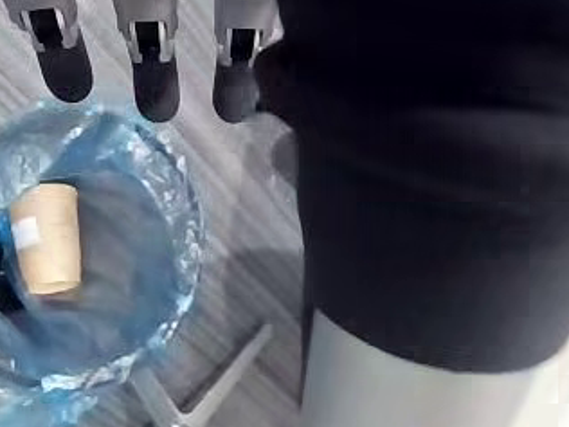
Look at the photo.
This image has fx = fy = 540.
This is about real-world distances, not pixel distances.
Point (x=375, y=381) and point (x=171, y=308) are 42.1 centimeters apart.
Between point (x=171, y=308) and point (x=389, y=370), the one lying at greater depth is point (x=171, y=308).
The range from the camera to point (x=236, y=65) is 14.5 centimeters.
